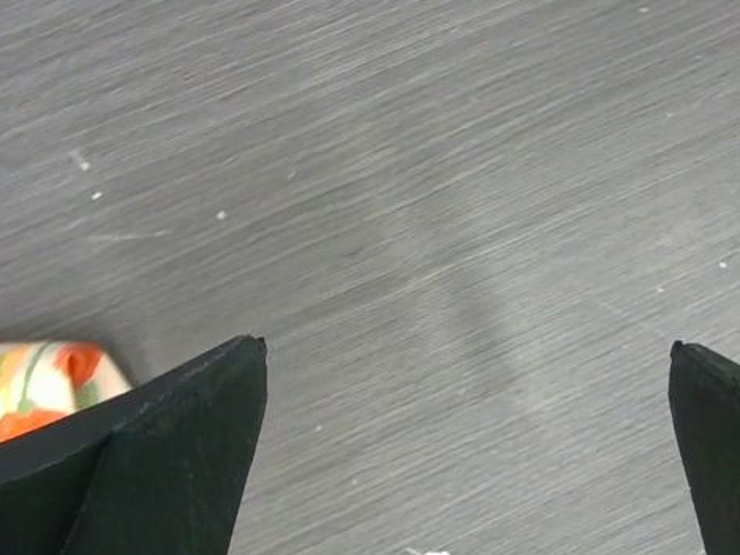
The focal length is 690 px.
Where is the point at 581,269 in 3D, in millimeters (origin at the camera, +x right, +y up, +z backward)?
(101, 4, -316)

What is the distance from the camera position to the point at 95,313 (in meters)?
0.329

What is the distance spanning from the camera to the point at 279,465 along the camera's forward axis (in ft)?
1.064

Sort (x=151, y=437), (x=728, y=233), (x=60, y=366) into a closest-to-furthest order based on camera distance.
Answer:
(x=151, y=437) < (x=60, y=366) < (x=728, y=233)

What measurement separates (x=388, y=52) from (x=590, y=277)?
14.3 cm

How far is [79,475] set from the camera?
0.282 ft

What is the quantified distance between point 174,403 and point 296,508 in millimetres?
231

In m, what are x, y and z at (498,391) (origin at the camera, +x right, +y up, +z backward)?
(0.061, -0.054, -0.318)

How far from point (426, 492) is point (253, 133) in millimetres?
185

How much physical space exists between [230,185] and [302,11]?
88mm

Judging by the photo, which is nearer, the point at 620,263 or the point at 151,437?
the point at 151,437

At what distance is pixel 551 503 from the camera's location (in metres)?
0.317

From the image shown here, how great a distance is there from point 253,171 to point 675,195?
201 millimetres

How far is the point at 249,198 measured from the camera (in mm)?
325

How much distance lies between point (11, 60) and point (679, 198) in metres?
0.314

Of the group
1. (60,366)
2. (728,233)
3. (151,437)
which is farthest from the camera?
(728,233)

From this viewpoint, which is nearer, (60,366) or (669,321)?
(60,366)

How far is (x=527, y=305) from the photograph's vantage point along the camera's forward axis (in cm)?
31.7

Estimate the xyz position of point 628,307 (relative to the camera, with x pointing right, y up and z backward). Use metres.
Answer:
(0.125, -0.015, -0.315)

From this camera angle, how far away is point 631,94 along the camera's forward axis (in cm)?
31.5

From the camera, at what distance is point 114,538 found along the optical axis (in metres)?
0.093

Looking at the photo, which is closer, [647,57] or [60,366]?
[60,366]

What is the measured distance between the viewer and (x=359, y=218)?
322 mm
